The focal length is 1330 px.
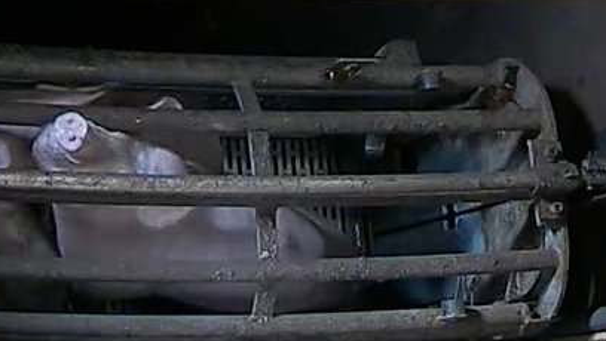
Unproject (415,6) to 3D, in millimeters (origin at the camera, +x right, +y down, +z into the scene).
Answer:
(149, -219, 1772)

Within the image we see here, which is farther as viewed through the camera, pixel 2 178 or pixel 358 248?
pixel 358 248

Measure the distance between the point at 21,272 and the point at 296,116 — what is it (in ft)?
1.10

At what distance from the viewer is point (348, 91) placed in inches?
57.7

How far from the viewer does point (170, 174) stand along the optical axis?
4.44ft

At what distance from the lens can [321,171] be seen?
62.5 inches

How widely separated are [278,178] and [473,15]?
544 mm

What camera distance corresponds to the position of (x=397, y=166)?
1.61 m

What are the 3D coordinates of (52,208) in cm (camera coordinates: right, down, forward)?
(-26, 4, 139)

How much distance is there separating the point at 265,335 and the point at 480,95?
0.40 meters

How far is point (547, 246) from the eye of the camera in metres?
1.49

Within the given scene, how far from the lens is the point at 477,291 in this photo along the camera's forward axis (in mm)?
1492

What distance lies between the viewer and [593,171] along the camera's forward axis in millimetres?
1588

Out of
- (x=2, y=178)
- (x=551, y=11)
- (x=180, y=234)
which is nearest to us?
(x=2, y=178)

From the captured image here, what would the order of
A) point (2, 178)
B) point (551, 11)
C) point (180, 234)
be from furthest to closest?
point (551, 11) > point (180, 234) > point (2, 178)

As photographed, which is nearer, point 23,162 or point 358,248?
point 23,162

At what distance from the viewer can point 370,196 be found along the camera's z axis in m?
1.34

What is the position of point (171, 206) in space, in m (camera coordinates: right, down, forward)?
(-0.13, 0.04, 1.30)

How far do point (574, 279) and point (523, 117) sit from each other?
271 mm

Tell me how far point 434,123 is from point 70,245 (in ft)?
1.36

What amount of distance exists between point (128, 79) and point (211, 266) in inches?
8.7

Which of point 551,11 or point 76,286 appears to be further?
point 551,11

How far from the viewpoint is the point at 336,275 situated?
1.33 metres
